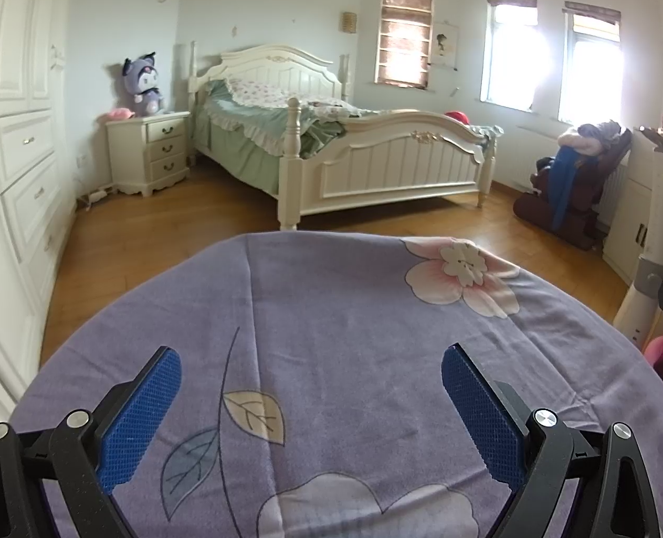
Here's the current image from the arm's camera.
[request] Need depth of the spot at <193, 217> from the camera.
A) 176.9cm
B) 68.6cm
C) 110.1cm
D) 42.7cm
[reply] A
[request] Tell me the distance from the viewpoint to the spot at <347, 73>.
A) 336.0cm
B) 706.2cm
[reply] A
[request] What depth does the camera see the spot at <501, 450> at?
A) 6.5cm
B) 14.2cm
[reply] A
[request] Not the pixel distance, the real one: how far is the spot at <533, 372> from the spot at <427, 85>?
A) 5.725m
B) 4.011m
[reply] B
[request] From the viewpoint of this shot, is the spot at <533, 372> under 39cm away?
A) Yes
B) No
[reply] A
